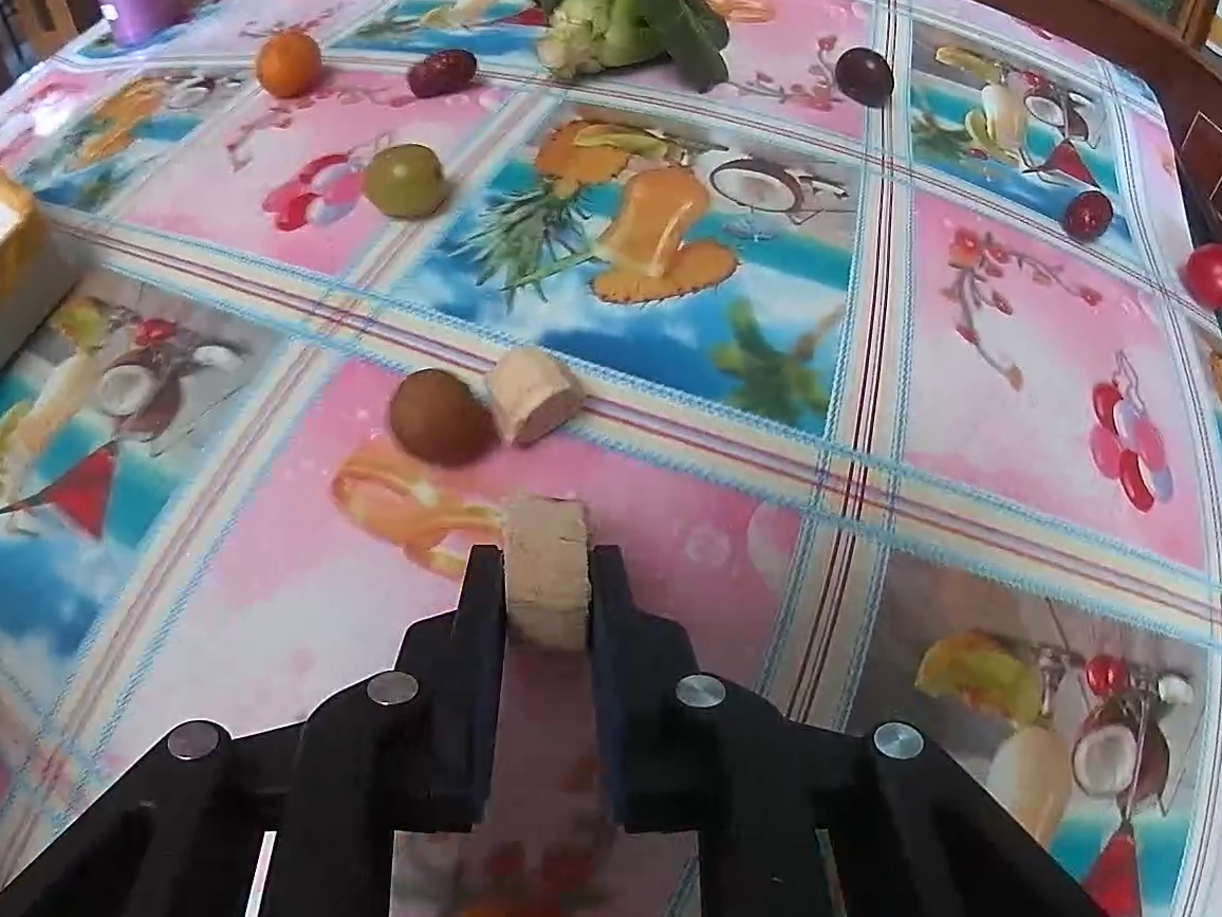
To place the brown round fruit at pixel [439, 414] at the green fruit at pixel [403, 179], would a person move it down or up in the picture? up
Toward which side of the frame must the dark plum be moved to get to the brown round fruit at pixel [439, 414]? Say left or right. left
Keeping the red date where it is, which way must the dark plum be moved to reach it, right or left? left
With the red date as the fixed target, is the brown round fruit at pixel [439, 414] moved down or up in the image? up
